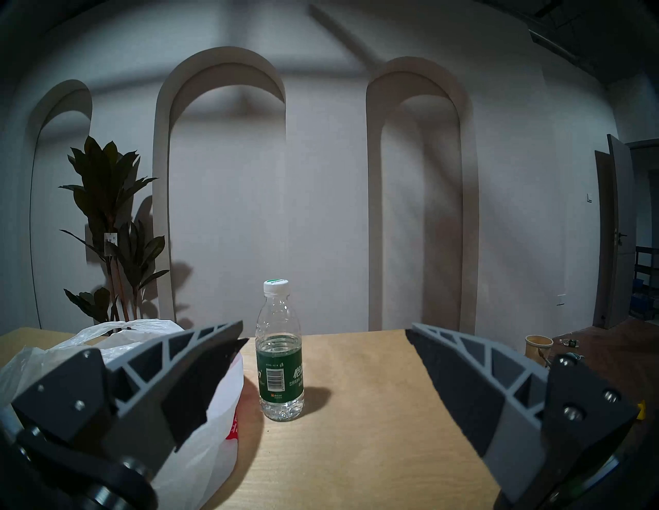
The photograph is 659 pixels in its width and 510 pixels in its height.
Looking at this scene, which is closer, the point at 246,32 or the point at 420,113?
the point at 246,32

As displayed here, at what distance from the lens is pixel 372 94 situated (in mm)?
1730

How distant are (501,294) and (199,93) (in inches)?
102.24

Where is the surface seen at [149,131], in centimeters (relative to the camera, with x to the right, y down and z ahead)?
(-107.1, -74.3, 135.9)

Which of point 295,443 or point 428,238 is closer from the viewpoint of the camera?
point 295,443

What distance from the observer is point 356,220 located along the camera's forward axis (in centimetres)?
156.1

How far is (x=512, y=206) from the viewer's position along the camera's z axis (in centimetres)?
170.4

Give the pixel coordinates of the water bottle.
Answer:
[279,351]

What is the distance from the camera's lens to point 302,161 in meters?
1.50

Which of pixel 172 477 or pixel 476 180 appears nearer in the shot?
pixel 172 477

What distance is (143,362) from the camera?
68 mm

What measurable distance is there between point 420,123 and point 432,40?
24.28 inches

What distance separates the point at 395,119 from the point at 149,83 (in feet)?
5.54

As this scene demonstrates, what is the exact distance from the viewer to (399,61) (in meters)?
1.58

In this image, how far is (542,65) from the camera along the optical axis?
6.404 feet

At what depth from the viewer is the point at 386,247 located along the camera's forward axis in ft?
5.92

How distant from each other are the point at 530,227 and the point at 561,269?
54.3 centimetres

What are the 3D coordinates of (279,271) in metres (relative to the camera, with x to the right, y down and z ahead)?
(-0.318, 0.121, 1.699)
